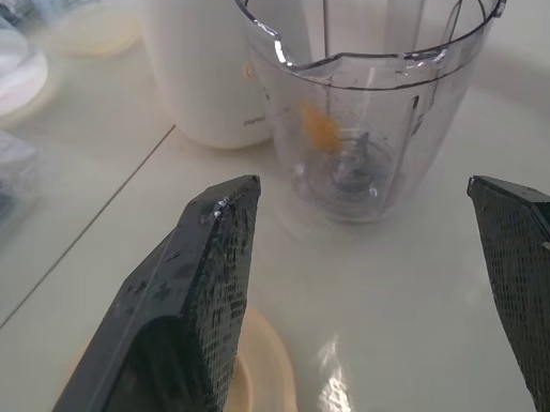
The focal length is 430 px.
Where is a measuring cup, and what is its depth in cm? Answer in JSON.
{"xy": [369, 10], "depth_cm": 27.7}
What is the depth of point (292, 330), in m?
0.276
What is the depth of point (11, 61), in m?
0.397
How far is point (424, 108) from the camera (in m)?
0.197
